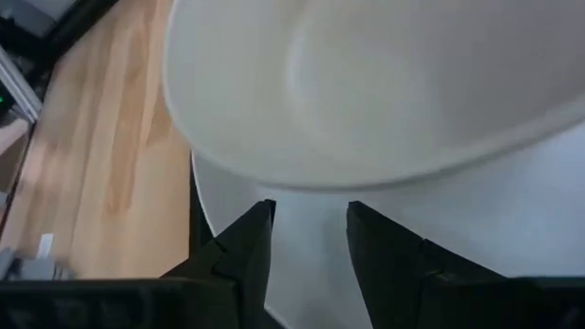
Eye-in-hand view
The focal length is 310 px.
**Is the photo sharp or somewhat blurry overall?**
somewhat blurry

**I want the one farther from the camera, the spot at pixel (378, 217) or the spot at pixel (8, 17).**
The spot at pixel (8, 17)

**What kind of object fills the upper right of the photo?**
a pale plate or dish

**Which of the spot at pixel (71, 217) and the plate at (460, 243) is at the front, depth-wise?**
The plate at (460, 243)

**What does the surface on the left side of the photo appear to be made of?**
light brown wood

